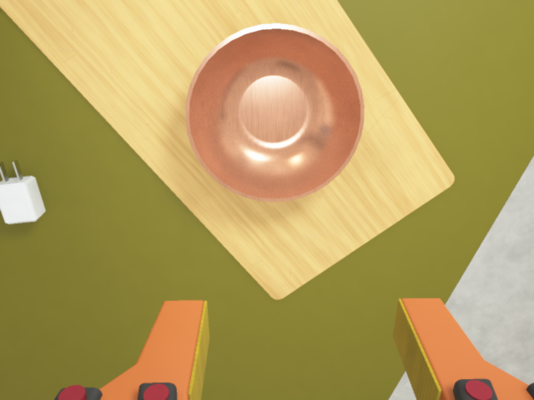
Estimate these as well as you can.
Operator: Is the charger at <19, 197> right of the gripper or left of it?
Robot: Confirmed: left.
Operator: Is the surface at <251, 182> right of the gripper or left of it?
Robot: Confirmed: left.
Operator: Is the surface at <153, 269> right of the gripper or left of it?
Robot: Confirmed: left.
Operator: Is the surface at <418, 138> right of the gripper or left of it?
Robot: Confirmed: right.
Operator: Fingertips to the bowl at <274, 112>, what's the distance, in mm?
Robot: roughly 290 millimetres
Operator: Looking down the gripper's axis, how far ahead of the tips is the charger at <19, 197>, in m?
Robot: Around 0.269 metres forward.
